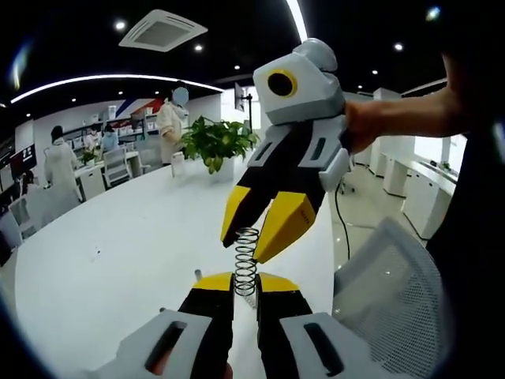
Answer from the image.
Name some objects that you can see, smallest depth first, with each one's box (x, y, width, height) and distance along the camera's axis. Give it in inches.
green potted plant: [181, 116, 78, 64]; 28.1 in
clear bottle: [171, 152, 14, 26]; 35.6 in
black monitor: [234, 83, 11, 28]; 74.0 in
gray mesh chair: [136, 137, 27, 37]; 85.5 in
gray mesh chair: [103, 148, 29, 40]; 86.0 in
white cabinet: [369, 152, 18, 26]; 132.4 in
white cabinet: [354, 146, 18, 20]; 170.3 in

